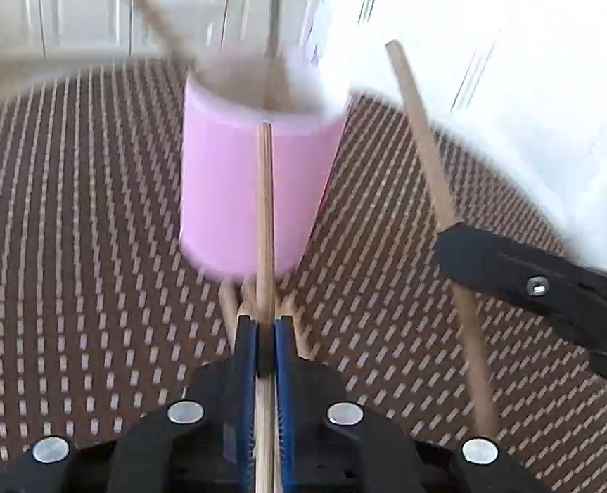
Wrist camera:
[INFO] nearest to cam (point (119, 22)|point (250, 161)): point (250, 161)
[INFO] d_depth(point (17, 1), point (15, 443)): 1.067 meters
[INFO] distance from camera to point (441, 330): 0.263 meters
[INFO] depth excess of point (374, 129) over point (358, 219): 0.086 meters
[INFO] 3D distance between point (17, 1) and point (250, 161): 1.747 meters
